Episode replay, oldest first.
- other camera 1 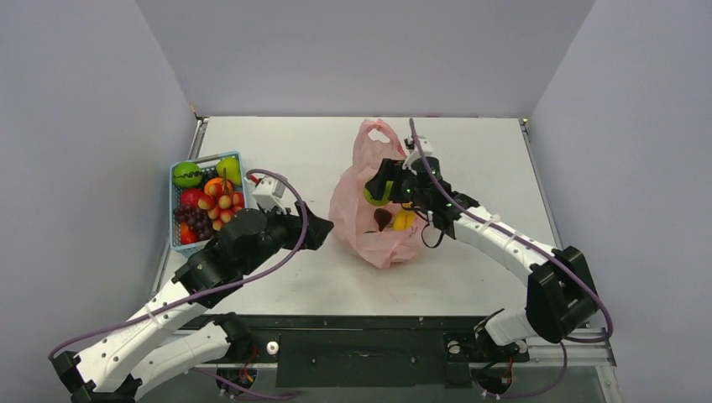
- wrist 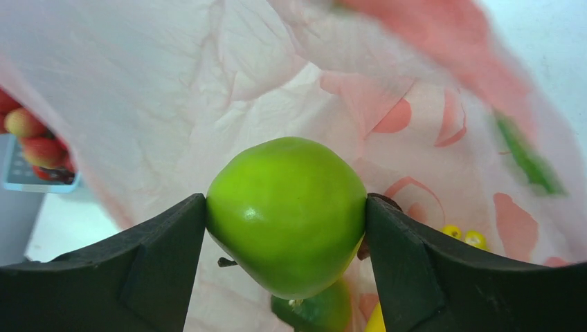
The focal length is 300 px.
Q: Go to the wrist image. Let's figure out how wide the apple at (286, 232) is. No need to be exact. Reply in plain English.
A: The apple at (286, 232) measures 7 cm across.
